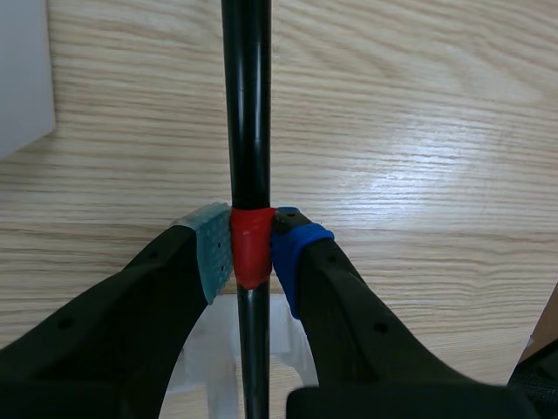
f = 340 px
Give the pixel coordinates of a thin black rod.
(246,105)
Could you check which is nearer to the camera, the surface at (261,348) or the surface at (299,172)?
The surface at (261,348).
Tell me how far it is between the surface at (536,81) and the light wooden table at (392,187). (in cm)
~10.0 cm.
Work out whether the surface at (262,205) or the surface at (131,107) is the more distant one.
The surface at (131,107).
